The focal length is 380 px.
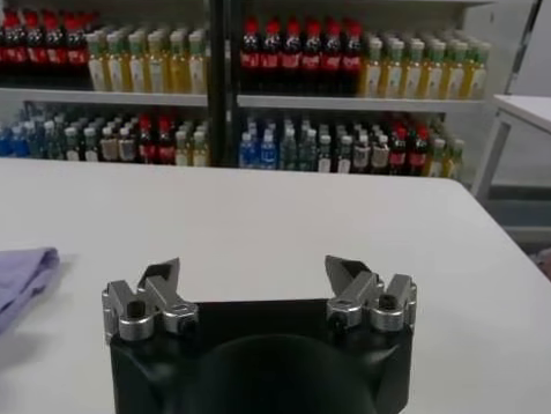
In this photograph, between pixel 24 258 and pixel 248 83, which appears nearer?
pixel 24 258

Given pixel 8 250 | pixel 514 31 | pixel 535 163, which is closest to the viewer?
pixel 8 250

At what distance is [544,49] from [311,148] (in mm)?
1290

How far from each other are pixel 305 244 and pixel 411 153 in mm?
1133

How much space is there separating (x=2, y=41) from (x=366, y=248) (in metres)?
1.479

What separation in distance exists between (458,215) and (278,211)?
0.819ft

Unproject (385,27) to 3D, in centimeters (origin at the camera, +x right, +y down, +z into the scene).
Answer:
(44.7, -73.3, 157.6)

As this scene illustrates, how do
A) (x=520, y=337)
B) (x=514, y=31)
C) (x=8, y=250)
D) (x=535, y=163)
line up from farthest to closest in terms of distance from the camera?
1. (x=535, y=163)
2. (x=514, y=31)
3. (x=8, y=250)
4. (x=520, y=337)

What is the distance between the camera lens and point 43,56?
1.308 metres

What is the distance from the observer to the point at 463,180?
5.024ft

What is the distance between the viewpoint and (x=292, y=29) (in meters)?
1.313

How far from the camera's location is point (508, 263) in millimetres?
448

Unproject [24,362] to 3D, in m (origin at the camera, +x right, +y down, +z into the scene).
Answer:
(-0.203, 0.125, 0.299)

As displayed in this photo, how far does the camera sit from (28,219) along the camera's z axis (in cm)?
48.3

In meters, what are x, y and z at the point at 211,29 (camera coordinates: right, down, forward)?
(-0.198, -0.551, 1.184)

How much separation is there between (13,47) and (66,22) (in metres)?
0.206

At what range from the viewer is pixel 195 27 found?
152.0cm

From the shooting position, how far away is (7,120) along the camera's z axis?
1493 millimetres

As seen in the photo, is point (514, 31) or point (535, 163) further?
point (535, 163)

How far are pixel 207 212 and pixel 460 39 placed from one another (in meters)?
1.295

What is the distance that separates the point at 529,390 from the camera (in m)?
0.304

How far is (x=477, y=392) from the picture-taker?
0.299 metres

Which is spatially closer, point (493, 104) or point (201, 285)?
point (201, 285)
